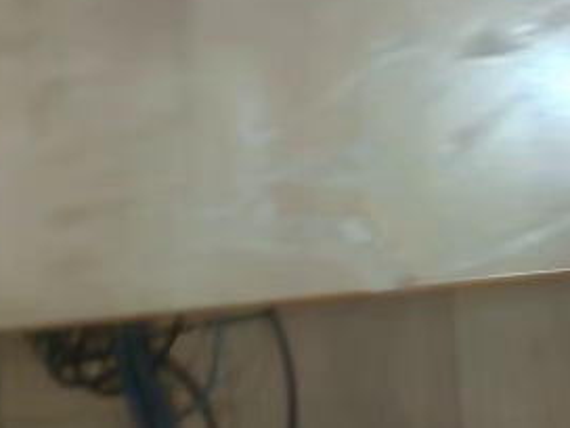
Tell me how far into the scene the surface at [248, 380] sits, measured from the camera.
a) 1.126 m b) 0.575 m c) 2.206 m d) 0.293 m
a
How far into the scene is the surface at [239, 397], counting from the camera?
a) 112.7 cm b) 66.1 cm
a
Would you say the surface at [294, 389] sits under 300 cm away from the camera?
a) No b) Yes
b
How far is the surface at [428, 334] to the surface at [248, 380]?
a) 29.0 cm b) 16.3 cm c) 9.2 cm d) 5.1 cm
b
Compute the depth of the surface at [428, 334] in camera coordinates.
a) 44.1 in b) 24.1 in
a
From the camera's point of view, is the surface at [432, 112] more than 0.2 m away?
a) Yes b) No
a
